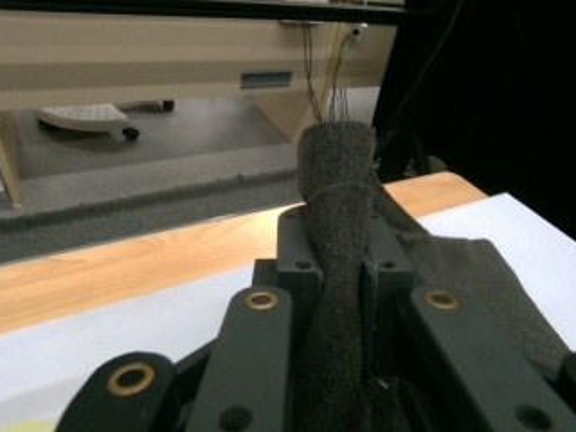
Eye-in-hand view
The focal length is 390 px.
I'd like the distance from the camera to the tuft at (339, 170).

0.10 metres

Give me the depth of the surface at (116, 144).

1.65 metres

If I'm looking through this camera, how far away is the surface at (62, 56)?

1.11 metres

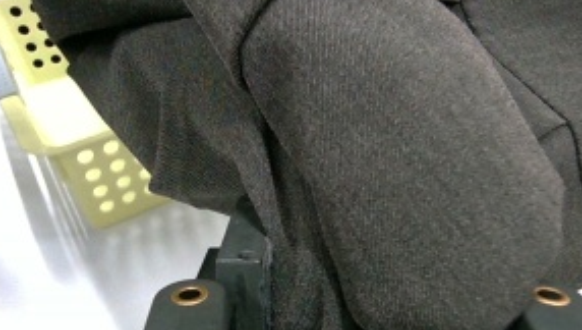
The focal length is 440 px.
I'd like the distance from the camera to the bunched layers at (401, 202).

0.07 metres

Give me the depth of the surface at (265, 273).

0.08 metres

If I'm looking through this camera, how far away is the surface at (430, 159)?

0.07 metres

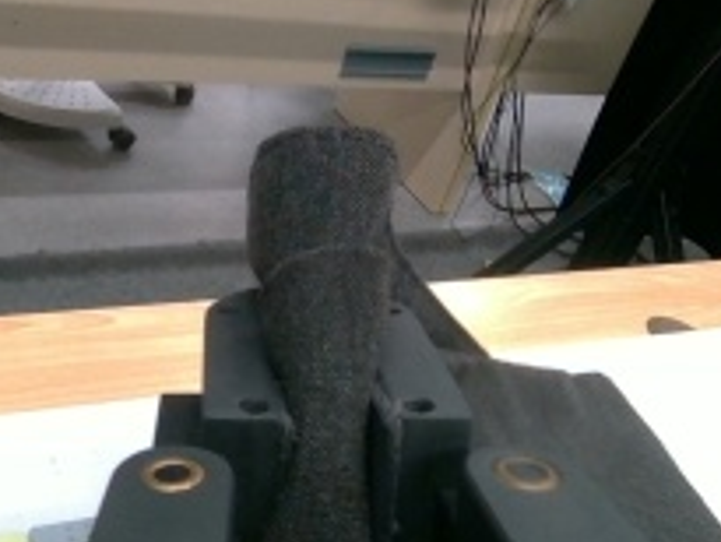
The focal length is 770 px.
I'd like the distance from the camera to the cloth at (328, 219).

0.10 metres

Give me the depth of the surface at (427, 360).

0.10 metres

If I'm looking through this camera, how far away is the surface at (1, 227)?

1.43 metres

